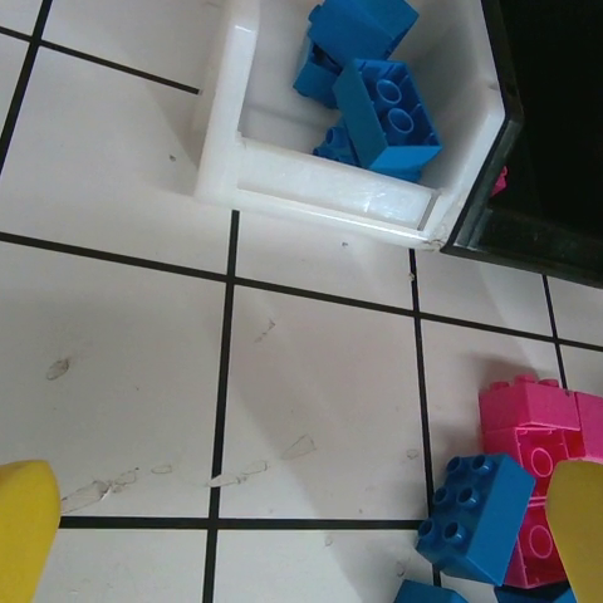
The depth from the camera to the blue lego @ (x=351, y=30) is 0.24 meters.
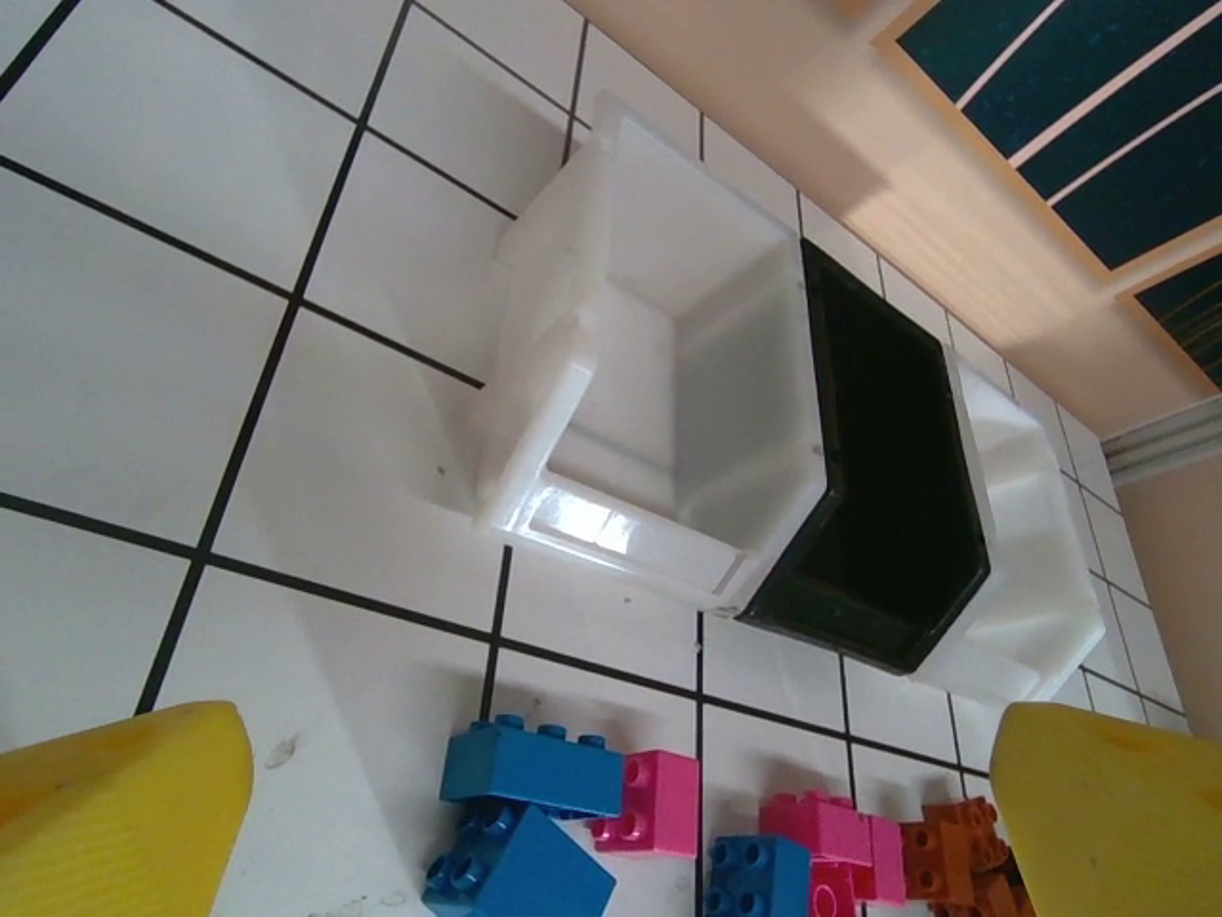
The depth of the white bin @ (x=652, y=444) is 0.36 meters.
